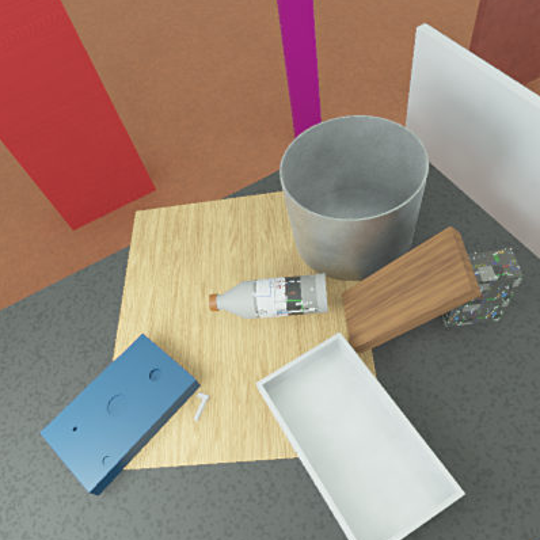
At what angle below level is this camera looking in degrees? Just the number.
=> 54
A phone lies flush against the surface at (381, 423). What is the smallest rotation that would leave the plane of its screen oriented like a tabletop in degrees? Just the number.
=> 0
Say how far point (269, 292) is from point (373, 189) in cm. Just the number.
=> 32
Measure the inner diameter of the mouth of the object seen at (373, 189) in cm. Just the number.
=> 22
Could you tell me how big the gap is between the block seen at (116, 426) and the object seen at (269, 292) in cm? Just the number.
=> 10
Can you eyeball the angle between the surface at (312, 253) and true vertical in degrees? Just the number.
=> 3
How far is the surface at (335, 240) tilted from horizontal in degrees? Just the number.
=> 88
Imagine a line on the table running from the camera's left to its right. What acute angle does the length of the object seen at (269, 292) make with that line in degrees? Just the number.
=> 0
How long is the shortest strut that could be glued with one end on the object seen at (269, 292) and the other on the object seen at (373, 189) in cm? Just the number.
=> 2
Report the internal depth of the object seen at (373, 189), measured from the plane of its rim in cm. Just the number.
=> 17
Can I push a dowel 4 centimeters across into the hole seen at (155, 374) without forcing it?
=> Nope.
